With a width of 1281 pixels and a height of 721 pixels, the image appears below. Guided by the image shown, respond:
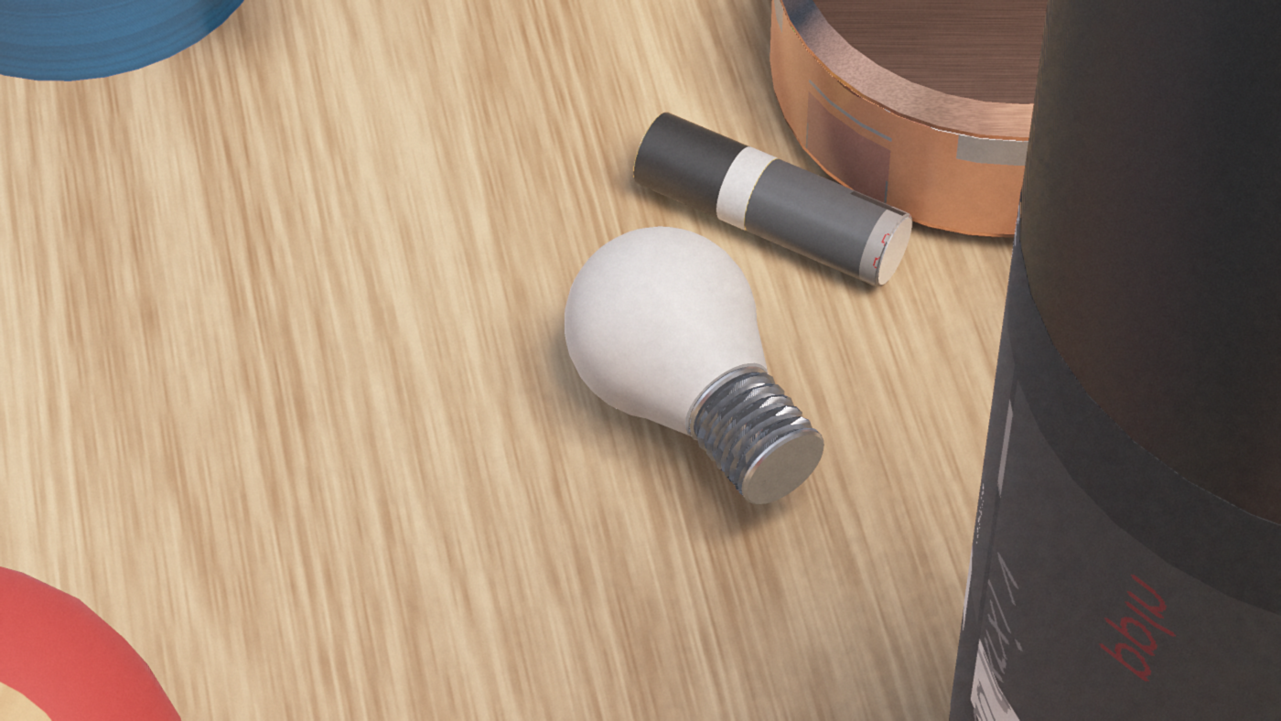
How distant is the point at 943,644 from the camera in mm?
500

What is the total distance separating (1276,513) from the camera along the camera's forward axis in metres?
0.325

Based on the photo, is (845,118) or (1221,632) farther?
(845,118)

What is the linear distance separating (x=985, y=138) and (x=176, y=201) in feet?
0.489

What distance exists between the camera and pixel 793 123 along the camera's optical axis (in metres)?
0.561

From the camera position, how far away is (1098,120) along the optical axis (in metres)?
0.310

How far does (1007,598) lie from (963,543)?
0.127 metres

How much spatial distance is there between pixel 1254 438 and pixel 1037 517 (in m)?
0.051

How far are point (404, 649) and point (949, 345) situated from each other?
0.112 metres

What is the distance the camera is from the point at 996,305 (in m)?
0.543

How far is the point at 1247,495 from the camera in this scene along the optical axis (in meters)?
0.325

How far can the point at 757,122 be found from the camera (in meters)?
0.570

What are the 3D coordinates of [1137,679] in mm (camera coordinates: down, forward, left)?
(38, 363, -59)

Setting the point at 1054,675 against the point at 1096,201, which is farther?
the point at 1054,675

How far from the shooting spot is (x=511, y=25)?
586mm

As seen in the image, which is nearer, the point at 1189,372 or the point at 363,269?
the point at 1189,372

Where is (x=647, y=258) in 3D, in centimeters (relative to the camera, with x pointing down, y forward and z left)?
(-1.7, 50.8, -0.1)

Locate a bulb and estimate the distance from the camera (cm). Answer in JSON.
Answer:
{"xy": [688, 356], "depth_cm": 50.4}
